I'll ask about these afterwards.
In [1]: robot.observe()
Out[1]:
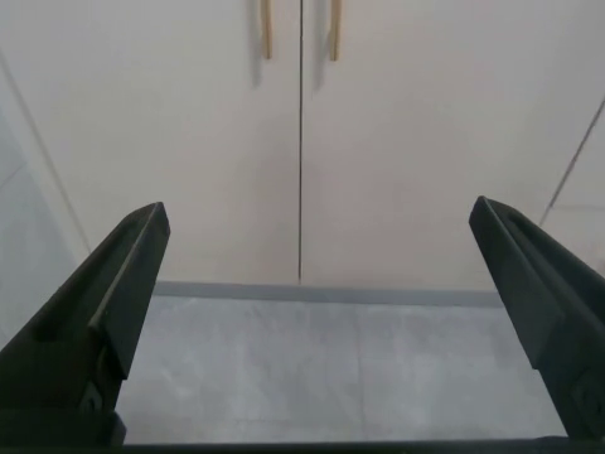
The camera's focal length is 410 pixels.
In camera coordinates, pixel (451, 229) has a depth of 29 in.
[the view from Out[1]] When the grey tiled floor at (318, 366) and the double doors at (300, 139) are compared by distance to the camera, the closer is the double doors.
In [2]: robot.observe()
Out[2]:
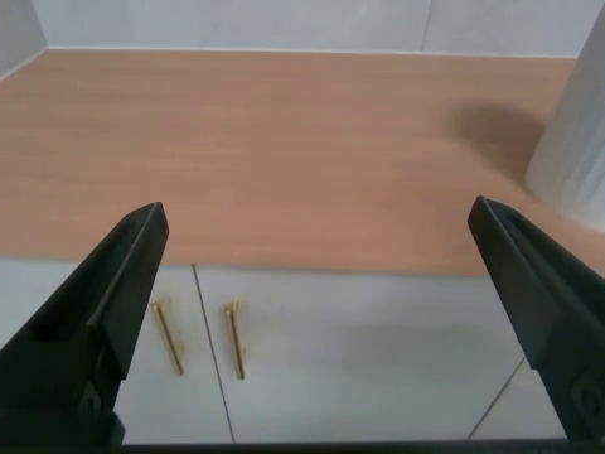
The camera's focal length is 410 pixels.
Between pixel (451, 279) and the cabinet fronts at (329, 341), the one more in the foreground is pixel (451, 279).
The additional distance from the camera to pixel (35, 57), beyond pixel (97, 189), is 13 in.
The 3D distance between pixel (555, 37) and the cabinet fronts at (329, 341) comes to 31 in.
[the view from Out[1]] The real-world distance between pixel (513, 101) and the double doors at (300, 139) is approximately 12 in.
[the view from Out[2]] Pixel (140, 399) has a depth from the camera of 27 in.
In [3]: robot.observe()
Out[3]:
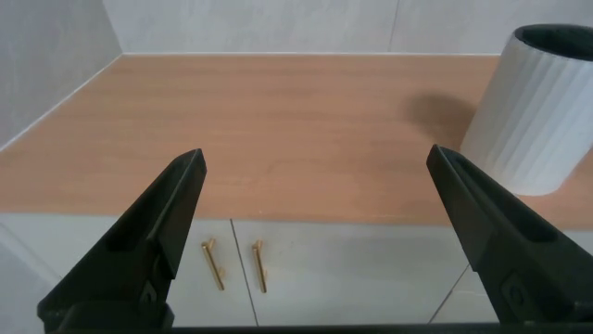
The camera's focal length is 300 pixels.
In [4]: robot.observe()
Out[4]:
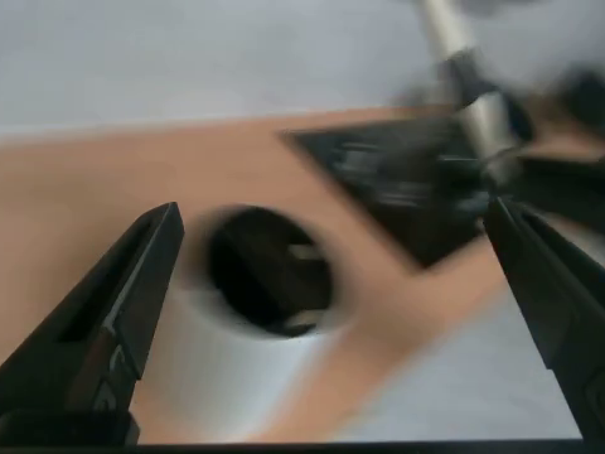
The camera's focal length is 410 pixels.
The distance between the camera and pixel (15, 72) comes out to 23 in.
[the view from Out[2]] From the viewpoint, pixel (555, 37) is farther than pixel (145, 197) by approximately 15 in.
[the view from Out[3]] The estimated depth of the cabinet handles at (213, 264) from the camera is 21 in.
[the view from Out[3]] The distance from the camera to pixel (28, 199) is 18 in.
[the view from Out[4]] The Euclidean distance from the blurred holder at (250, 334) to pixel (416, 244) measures 15 in.
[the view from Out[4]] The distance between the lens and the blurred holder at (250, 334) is 12 in.
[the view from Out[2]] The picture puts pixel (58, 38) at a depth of 34 in.
